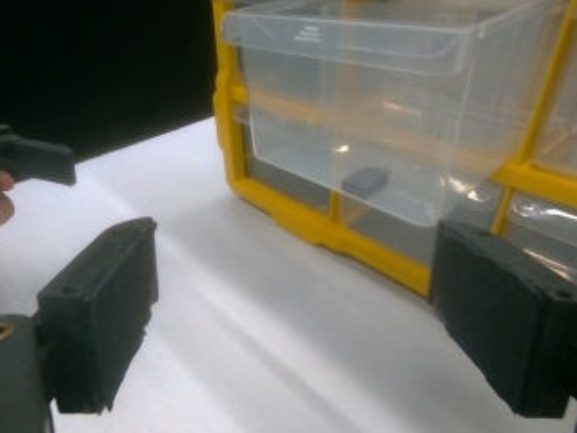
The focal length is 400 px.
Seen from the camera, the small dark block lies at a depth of 186 mm.
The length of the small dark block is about 20 mm.
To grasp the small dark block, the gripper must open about 14 mm.
